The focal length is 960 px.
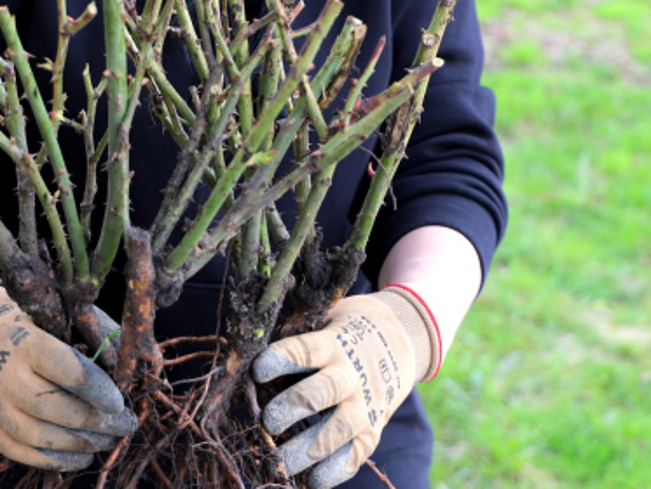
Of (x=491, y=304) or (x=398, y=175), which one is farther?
(x=491, y=304)

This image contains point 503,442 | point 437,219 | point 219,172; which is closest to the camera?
point 219,172

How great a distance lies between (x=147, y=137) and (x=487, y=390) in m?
2.12

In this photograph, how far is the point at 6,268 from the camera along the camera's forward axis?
1066mm

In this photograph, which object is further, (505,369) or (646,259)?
(646,259)

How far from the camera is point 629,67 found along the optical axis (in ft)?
19.0

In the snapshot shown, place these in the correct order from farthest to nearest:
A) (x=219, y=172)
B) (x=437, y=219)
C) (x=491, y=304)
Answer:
(x=491, y=304), (x=437, y=219), (x=219, y=172)

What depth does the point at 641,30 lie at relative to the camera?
6.17 m

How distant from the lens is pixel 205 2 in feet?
3.41

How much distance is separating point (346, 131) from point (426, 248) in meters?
0.53

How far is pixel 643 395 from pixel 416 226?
2.07 metres

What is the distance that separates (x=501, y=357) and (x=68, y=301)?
253 centimetres

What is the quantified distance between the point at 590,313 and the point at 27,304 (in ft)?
9.71

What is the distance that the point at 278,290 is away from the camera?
1.16 m

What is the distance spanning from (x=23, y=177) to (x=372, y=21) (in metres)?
0.69

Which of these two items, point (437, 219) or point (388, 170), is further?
point (437, 219)

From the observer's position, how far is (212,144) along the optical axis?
1040mm

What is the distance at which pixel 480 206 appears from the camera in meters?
1.59

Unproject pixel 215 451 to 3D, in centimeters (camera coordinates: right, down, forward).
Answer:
(-13, 25, 117)

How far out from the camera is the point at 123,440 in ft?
3.84

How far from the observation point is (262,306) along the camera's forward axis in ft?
3.81

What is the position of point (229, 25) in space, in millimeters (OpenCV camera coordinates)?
(-120, -274, 1181)

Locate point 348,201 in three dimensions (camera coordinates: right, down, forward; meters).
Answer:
(0.04, -0.07, 1.57)
